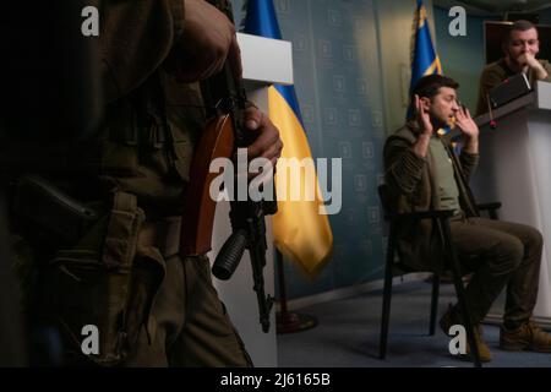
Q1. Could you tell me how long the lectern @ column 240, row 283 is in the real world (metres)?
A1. ~1.12 m

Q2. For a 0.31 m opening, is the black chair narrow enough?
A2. No

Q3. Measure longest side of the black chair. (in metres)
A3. ~0.85 m

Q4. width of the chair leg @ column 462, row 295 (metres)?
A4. ~0.03 m

